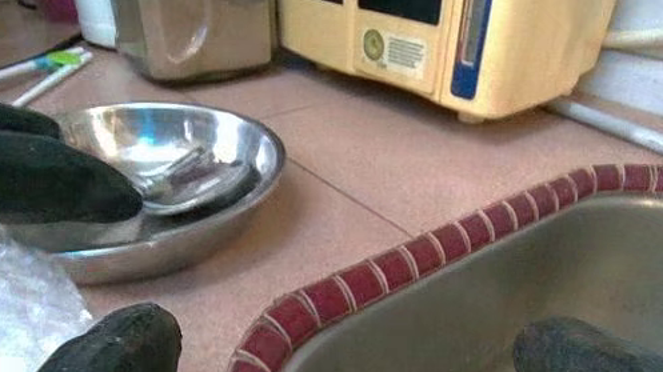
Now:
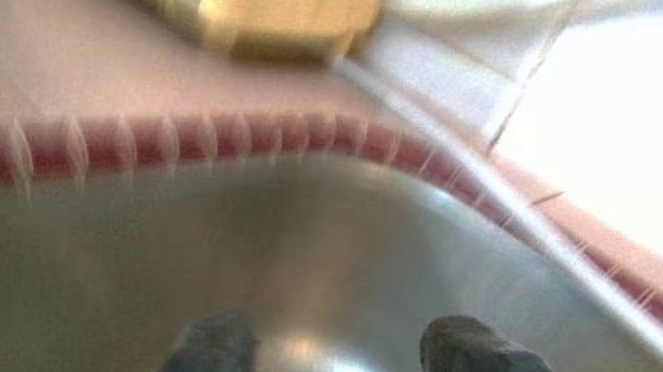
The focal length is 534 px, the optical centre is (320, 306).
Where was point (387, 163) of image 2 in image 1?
[651, 194]
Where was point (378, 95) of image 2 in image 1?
[620, 132]
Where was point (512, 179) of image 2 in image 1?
out of view
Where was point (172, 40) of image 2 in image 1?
[439, 134]
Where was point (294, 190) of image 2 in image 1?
[569, 236]
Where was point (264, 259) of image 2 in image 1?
[546, 296]
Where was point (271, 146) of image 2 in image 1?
[551, 207]
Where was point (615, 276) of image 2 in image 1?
out of view
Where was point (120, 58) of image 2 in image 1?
[418, 165]
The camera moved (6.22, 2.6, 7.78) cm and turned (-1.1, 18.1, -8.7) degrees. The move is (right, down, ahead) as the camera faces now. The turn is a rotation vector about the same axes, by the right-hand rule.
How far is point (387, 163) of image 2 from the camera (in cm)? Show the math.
Match in image 1: (651, 194)
Lens distortion: small
Without the rotation = (651, 194) rotated by (1.1, -18.1, 8.7) degrees = (463, 232)
Disparity in x = 463 - 387 = 76 px
Pixels from centre = 463 - 320 = 143 px
Depth = (focal length * move right - pixels from centre * move ahead) / disparity = (534 * 6.22 - 143 * 7.78) / 76 = (3321.48 - 1112.54) / 76 = 2208.94 / 76 = 29.1 cm
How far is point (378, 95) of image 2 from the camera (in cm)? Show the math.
Match in image 1: (620, 132)
Lens distortion: small
Without the rotation = (620, 132) rotated by (1.1, -18.1, 8.7) degrees = (448, 172)
Disparity in y = 172 - 95 = 77 px
Pixels from centre = 172 - 306 = -134 px
Depth = (focal length * move down - pixels from centre * move ahead) / disparity = (534 * 2.6 - (-134) * 7.78) / 77 = (1388.4 - (-1042.52)) / 77 = 2430.92 / 77 = 31.6 cm
